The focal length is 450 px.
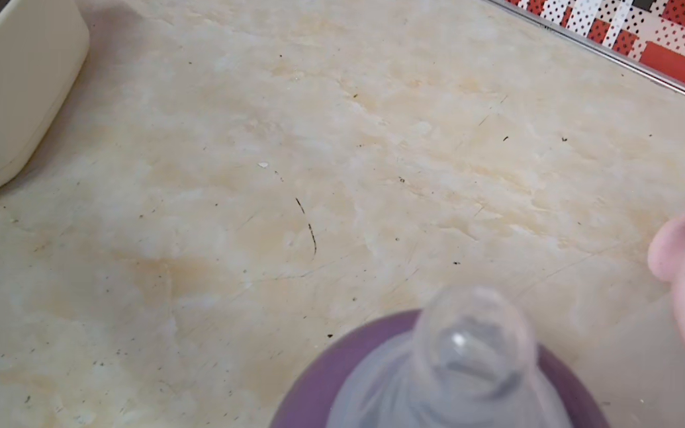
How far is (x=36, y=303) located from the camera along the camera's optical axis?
0.895 ft

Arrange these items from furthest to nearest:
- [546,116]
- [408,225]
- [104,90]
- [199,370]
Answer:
[104,90] → [546,116] → [408,225] → [199,370]

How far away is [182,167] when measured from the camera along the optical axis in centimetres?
34.2

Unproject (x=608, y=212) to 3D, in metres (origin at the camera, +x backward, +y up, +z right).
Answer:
(-0.293, 0.001, 0.189)

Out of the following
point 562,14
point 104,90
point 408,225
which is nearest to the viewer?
point 408,225

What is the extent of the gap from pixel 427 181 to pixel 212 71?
0.215 m

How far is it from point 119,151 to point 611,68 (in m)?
0.423

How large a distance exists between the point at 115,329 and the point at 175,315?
0.031 metres

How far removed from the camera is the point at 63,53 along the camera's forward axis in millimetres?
386

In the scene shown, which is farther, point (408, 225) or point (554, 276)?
point (408, 225)

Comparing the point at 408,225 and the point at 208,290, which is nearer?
the point at 208,290

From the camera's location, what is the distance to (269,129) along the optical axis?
1.198ft

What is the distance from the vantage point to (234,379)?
0.765ft

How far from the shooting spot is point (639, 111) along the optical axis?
0.364 m

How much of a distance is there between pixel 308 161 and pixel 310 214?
0.048 metres

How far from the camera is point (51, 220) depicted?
0.315m

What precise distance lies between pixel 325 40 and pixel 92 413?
0.343m

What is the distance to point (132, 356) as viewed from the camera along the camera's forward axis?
0.247 m

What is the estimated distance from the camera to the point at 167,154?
1.151 ft

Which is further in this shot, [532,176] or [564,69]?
[564,69]

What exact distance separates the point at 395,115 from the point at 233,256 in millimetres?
171

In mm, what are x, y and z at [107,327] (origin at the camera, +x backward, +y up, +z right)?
(-260, -60, -125)

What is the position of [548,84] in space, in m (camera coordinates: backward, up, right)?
(-0.393, 0.108, 0.187)
